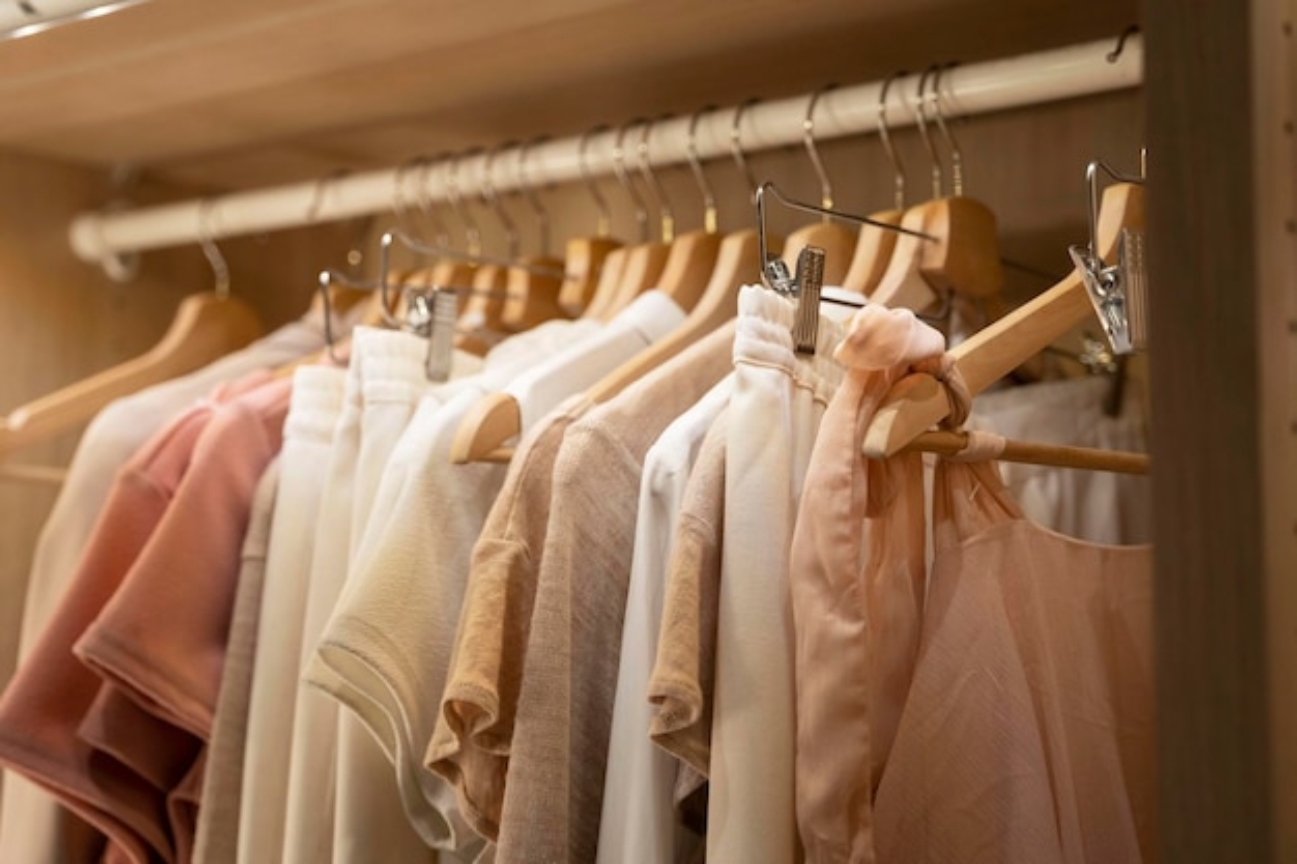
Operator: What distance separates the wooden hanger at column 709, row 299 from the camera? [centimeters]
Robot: 179.7 centimeters, roughly.
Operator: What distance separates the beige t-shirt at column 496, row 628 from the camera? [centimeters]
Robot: 156.0 centimeters, roughly.
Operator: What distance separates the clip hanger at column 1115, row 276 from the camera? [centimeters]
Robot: 156.8 centimeters, roughly.
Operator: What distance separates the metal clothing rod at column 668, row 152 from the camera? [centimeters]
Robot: 192.9 centimeters, roughly.
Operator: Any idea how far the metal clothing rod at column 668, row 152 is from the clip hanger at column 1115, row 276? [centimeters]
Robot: It's about 47.3 centimeters.
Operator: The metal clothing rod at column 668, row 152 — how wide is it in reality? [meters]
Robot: 0.026 meters, roughly.
